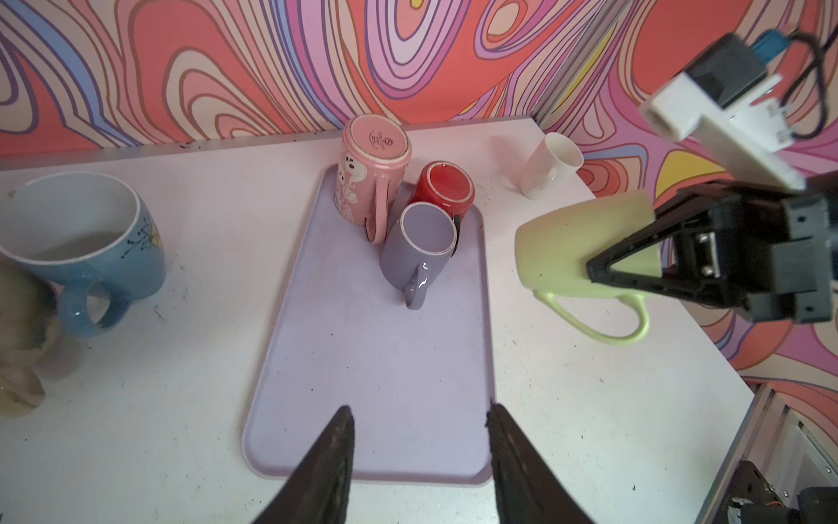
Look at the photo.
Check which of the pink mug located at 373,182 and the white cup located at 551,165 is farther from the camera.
The white cup.
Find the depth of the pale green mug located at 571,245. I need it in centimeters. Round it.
Approx. 24 centimeters.
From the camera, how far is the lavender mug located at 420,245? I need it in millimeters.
Approx. 340 millimeters.
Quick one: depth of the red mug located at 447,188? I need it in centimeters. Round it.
Approx. 40 centimeters.
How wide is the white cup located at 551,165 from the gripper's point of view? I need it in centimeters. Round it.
Approx. 7 centimeters.
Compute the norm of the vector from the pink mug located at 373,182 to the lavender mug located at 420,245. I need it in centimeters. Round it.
Approx. 9 centimeters.
